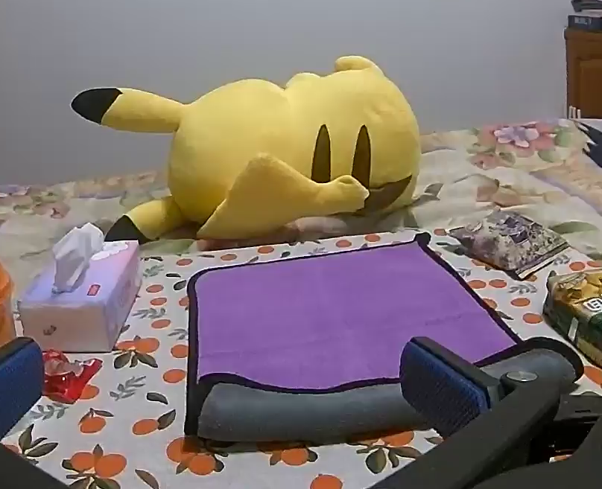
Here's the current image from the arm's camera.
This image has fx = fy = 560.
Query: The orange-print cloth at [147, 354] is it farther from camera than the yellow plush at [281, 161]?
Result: Nope
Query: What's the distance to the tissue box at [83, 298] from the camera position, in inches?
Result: 19.1 in
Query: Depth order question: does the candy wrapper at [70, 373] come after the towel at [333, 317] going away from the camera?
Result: Nope
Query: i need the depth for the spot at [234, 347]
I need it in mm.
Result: 498 mm
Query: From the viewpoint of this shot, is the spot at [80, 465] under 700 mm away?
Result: Yep
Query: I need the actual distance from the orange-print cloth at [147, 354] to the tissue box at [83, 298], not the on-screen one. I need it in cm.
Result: 7.9 cm
